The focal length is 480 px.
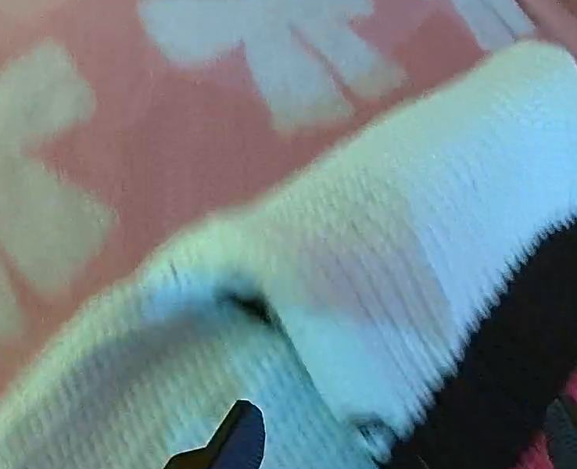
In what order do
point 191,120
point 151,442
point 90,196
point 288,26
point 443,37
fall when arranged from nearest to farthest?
1. point 151,442
2. point 90,196
3. point 191,120
4. point 288,26
5. point 443,37

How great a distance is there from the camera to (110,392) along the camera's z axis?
12.4cm

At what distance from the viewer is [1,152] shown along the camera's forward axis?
0.475ft

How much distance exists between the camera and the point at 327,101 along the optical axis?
0.199 metres

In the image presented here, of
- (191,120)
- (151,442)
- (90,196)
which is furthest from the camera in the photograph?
(191,120)

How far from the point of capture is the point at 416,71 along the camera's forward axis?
0.225 m

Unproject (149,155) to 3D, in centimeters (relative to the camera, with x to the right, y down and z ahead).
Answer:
(-4.9, -2.8, 16.3)

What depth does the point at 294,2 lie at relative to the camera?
212 mm

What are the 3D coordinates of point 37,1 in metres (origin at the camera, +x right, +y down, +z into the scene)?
(-0.112, -0.098, 0.167)

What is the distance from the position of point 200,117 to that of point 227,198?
0.112ft

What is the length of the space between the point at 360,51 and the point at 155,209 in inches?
4.84

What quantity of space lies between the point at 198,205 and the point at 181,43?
0.234ft

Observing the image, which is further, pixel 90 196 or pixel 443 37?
pixel 443 37

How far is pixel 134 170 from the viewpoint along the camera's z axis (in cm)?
16.0

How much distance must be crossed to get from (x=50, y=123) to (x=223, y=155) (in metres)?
0.066

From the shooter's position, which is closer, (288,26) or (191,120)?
(191,120)

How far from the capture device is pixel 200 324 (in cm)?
13.8

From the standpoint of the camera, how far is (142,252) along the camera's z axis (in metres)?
0.152

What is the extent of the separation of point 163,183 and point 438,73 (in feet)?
0.497

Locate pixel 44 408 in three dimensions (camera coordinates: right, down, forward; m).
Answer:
(-0.070, 0.045, 0.116)

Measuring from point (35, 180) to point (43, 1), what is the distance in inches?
3.32

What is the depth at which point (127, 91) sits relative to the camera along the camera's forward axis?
169mm
